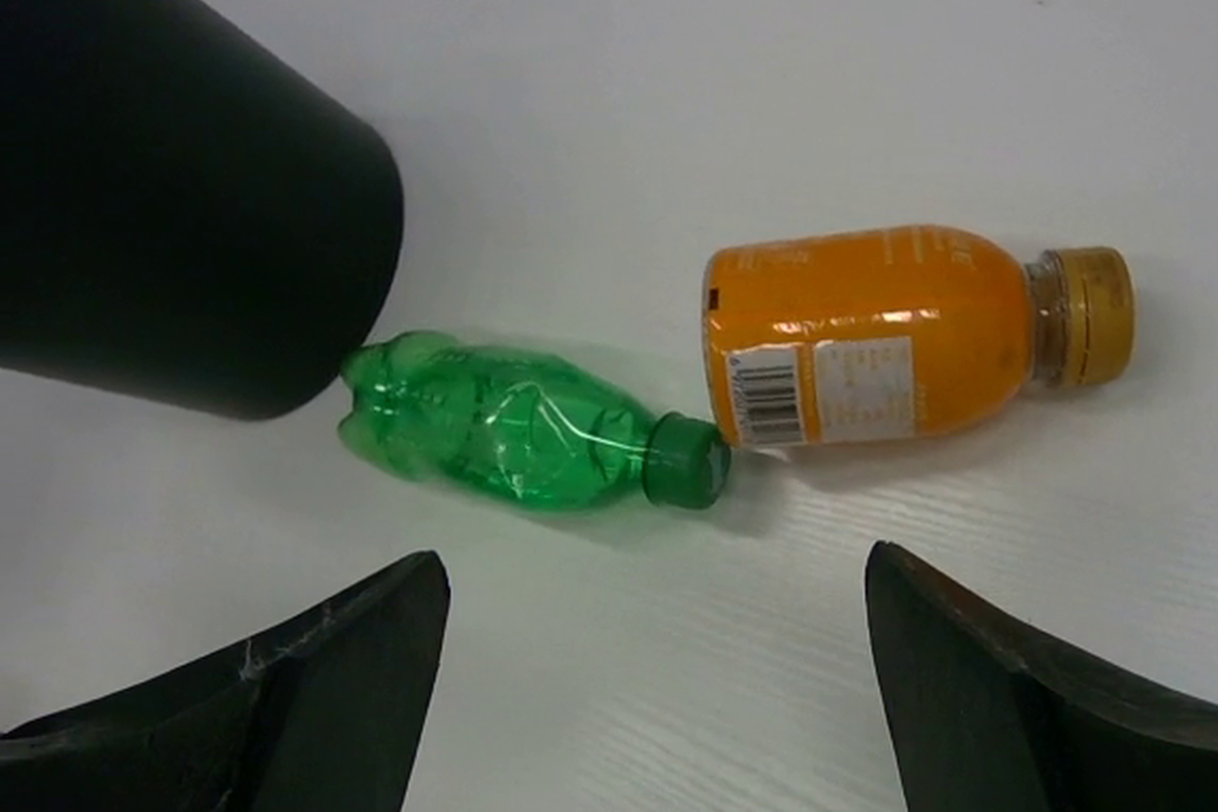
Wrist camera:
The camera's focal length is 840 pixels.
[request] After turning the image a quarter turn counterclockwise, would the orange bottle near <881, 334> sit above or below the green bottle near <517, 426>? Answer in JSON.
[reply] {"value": "above"}
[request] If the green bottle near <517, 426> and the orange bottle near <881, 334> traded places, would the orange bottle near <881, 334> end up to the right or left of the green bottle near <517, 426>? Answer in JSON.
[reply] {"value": "left"}
